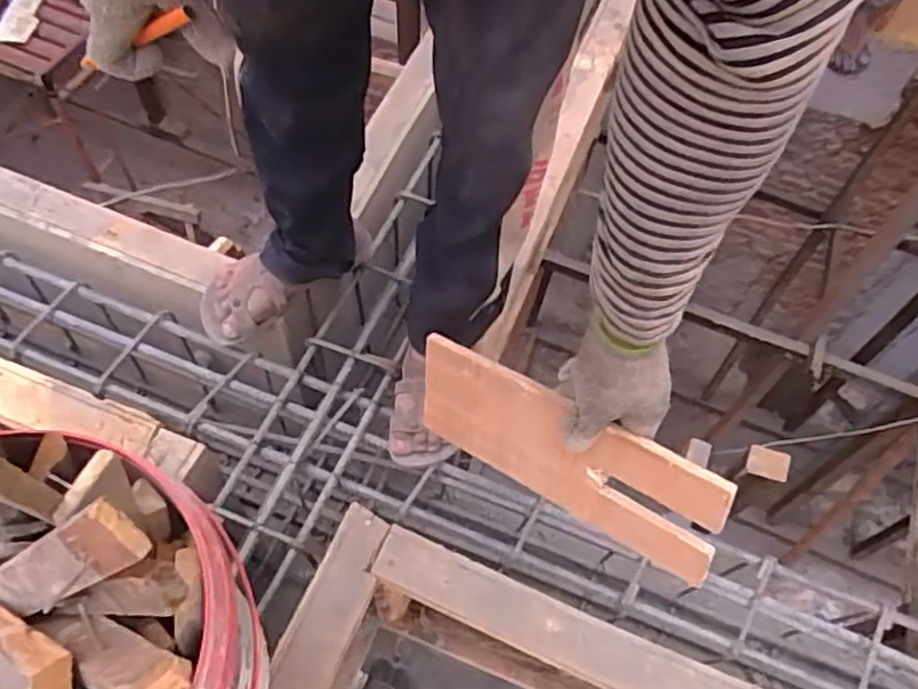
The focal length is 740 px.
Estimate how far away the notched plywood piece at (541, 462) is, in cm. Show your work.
Opposite edges: (426, 379), (719, 532)
Physical span ≈ 29.5 cm
Apparent span = √((719 - 426)² + (532 - 379)²) = 331 px
Depth = focal length · physical span / apparent span = 740 · 29.5 / 331 = 66.0 cm
